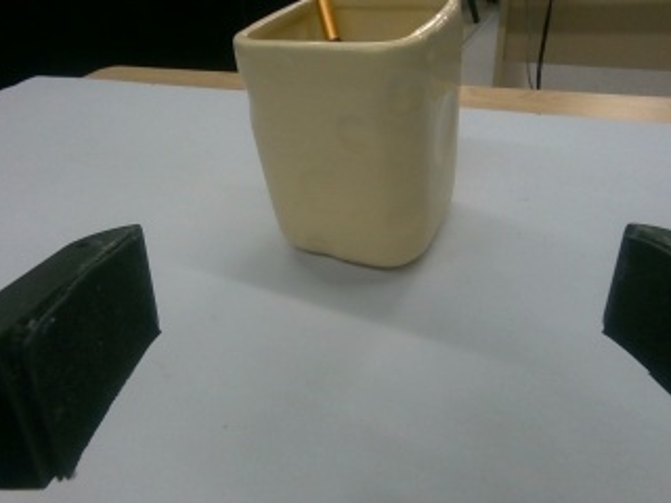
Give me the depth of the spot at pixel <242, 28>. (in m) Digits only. 1.415
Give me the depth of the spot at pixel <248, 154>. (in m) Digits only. 0.353
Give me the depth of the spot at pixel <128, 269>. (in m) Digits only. 0.083
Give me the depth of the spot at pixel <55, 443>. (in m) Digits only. 0.064
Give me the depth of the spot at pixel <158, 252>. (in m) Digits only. 0.271
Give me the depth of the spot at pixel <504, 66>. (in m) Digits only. 1.437
